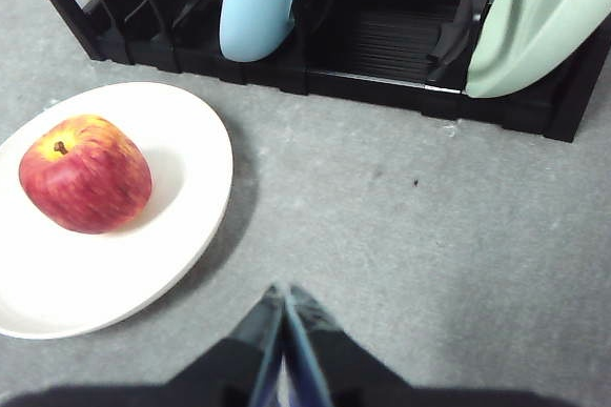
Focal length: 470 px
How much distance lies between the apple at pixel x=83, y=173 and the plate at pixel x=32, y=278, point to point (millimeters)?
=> 88
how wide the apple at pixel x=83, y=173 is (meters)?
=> 0.071
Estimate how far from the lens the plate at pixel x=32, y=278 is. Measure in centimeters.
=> 30.8
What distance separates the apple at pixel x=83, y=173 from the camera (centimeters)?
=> 27.4
